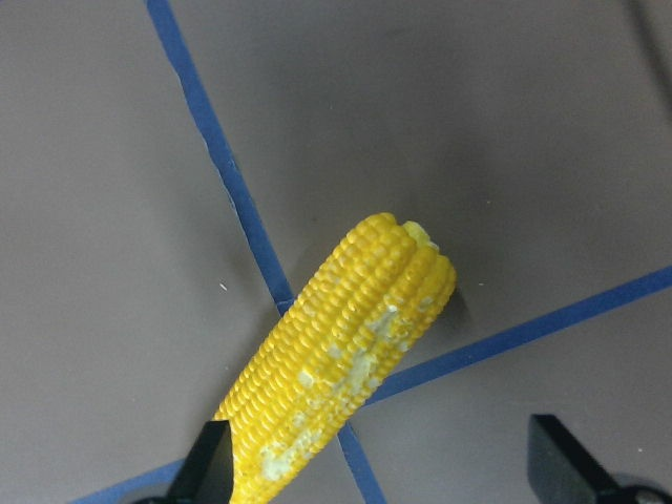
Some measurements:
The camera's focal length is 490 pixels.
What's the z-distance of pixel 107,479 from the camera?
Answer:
25.2cm
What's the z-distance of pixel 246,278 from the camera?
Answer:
23.6cm
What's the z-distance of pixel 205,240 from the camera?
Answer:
23.4cm
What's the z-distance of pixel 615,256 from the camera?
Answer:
23.1cm
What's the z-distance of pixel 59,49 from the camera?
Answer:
22.3cm
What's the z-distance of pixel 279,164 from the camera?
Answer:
22.8cm
